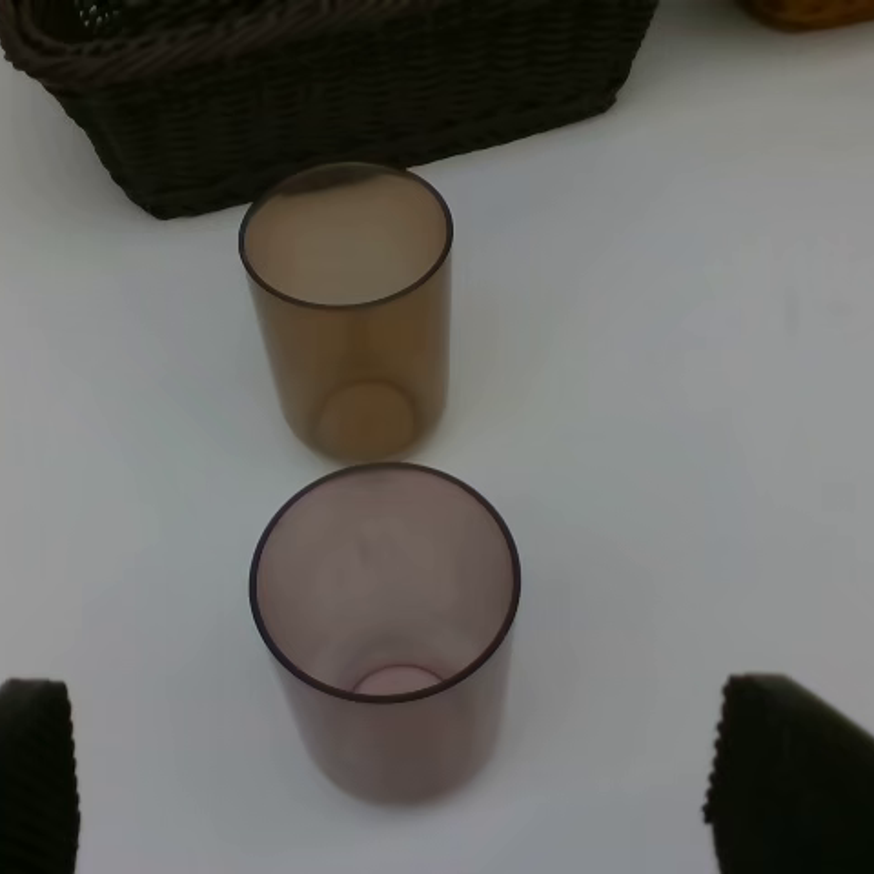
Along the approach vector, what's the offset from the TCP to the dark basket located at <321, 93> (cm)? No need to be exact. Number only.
38
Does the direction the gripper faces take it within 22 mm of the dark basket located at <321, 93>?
no
